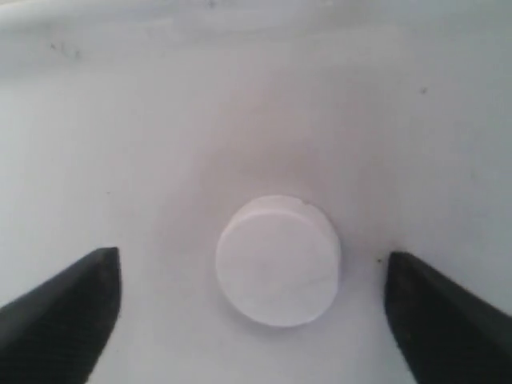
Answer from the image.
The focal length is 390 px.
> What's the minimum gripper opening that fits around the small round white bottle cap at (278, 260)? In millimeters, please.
38 mm
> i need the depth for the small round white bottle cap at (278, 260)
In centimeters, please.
12.2 cm
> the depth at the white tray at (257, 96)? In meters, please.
0.119 m
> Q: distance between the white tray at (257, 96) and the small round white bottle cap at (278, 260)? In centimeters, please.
5.1 cm
